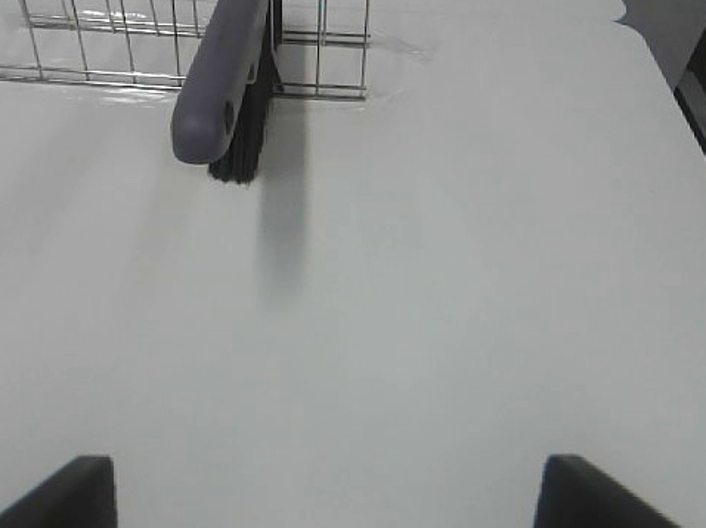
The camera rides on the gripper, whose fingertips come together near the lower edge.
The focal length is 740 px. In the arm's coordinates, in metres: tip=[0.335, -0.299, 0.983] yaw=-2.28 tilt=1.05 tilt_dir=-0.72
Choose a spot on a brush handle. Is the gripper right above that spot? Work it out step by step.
Brush handle: at (223, 70)
Going straight down, the gripper lands: below the picture
Error right in the picture ≈ -0.047 m
Error up in the picture ≈ 0.304 m
Picture right, in the arm's axes = (cos(yaw), sin(yaw)) = (cos(-2.28), sin(-2.28)) = (-0.651, -0.759)
Picture up, in the arm's axes = (-sin(yaw), cos(yaw)) = (0.759, -0.651)
Move = error right × picture right + error up × picture up = -0.047 × (-0.651, -0.759) + 0.304 × (0.759, -0.651) = (0.261, -0.162) m
New position = tip + move = (0.335, -0.299) + (0.261, -0.162) = (0.596, -0.461) m
Length of the move = √(0.261² + (-0.162)²) = 0.307 m
Lined up (within 0.02 m)? 0.307 ≥ 0.02, so no
